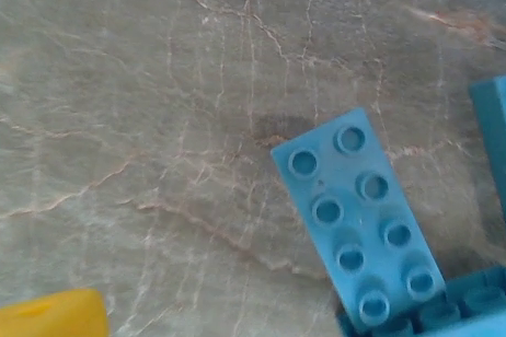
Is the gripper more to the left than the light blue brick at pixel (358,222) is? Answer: Yes
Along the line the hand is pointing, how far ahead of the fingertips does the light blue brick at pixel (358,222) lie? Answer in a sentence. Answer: The gripper's remaining advance to be level with the light blue brick at pixel (358,222) is 0.040 meters.
